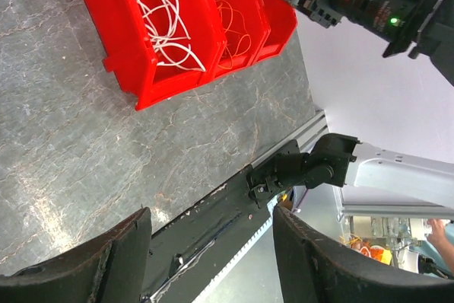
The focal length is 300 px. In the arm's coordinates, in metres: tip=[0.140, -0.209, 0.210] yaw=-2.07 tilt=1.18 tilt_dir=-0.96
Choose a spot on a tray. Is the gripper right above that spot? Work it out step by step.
Tray: pixel (131, 61)
Spot straight below the gripper: (56, 212)
Gap right in the picture: about 0.046 m
Gap up in the picture: about 0.153 m
Picture right, in the arm's axes = (cos(yaw), sin(yaw)) = (cos(-2.07), sin(-2.07)) = (-0.479, -0.878)
Picture up, in the arm's axes = (-sin(yaw), cos(yaw)) = (0.878, -0.479)
Move = gap right * picture right + gap up * picture up = 0.046 * (-0.479, -0.878) + 0.153 * (0.878, -0.479) = (0.112, -0.114) m
New position = tip + move = (0.140, -0.209) + (0.112, -0.114) = (0.252, -0.323) m
Distance to move = sqrt(0.112^2 + (-0.114)^2) = 0.160 m
Lined up (within 0.02 m)? 0.160 >= 0.02, so no
